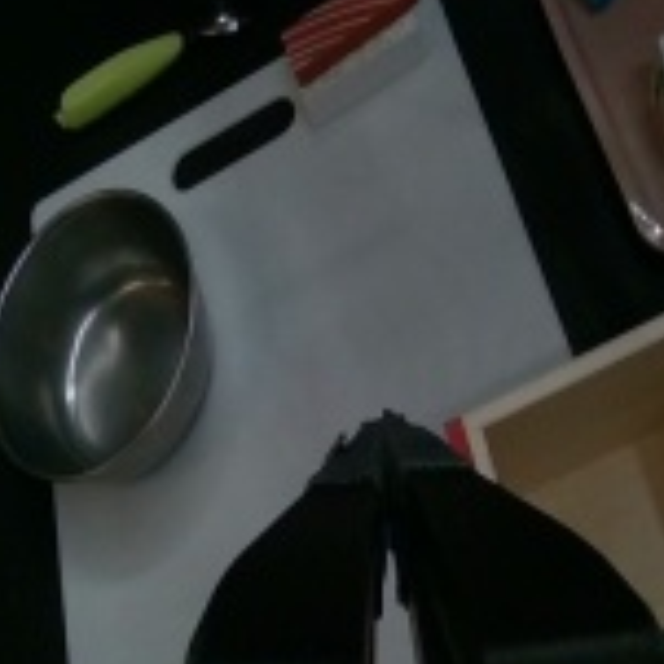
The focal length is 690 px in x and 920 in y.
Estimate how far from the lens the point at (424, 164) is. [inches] 15.5 inches.
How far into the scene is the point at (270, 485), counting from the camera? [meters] 0.356 meters.
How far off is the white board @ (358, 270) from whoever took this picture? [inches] 15.1 inches.
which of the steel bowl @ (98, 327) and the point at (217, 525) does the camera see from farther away The steel bowl @ (98, 327).
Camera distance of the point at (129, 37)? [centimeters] 50.8 centimeters.
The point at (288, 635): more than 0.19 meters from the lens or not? Nope.
